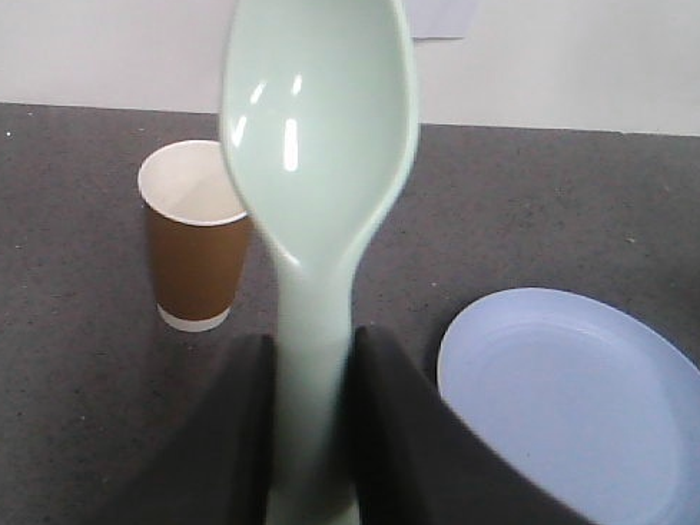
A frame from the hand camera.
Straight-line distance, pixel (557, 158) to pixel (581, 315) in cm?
26.8
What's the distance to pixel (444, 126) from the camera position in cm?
82.9
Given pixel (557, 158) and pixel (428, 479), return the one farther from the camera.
pixel (557, 158)
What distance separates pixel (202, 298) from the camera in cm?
51.9
